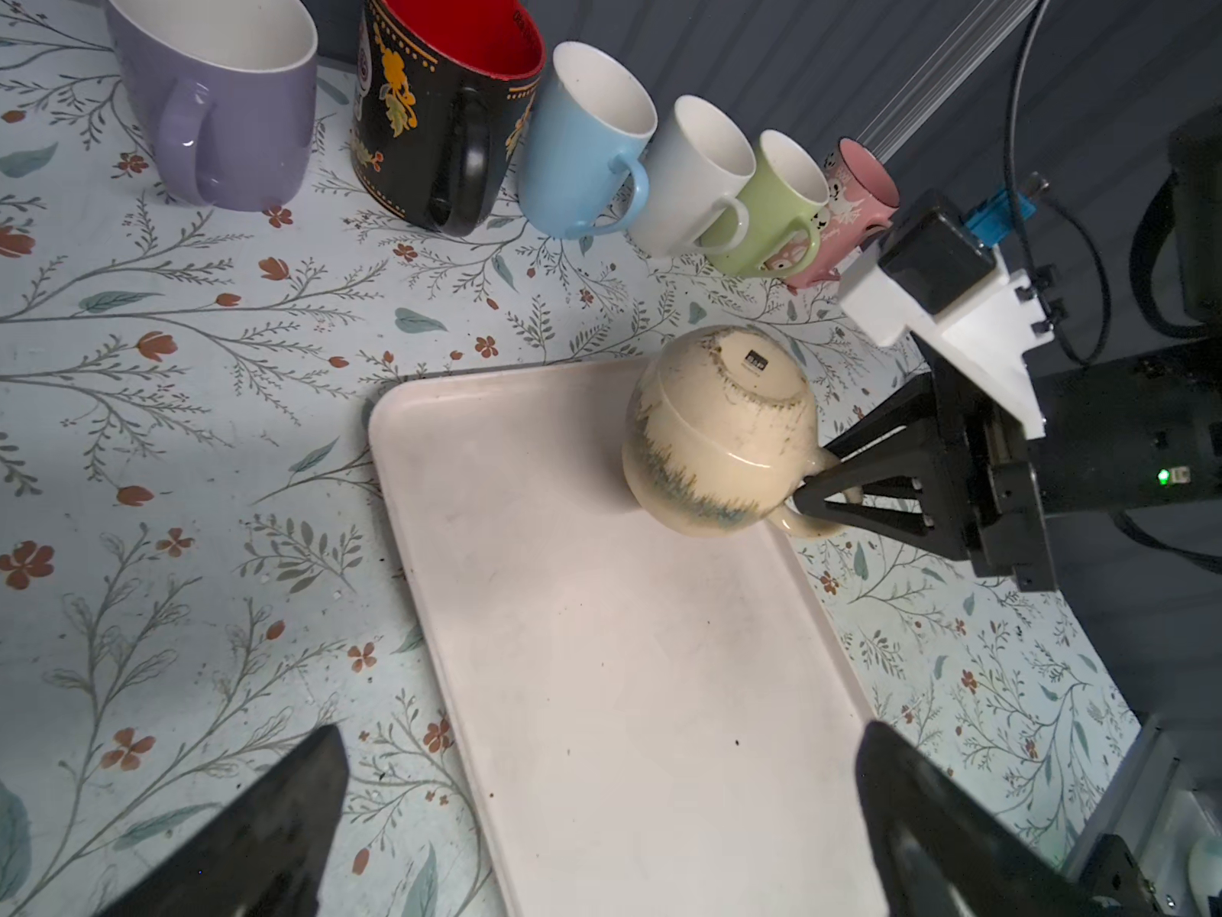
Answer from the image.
Cropping away the upper part of the picture bit by bit, which of the purple mug @ 215,141 or the beige speckled mug @ 719,450 is the last to remain?
Answer:
The beige speckled mug
Which statement about distance from the camera is true: the white mug @ 699,160 is nearer or the purple mug @ 215,141 is nearer?
Answer:
The purple mug is nearer
If this photo were rotated 90 degrees counterclockwise, would the white mug @ 699,160 be below or above the purple mug @ 215,141?
Answer:
Above
Pulled directly away from the camera, would the beige speckled mug @ 719,450 lead the way ahead of the white mug @ 699,160?
Answer:
No
Should a gripper that must stay clear of the beige speckled mug @ 719,450 avoid moving right from the purple mug @ 215,141, as seen by the camera?
Answer:
Yes
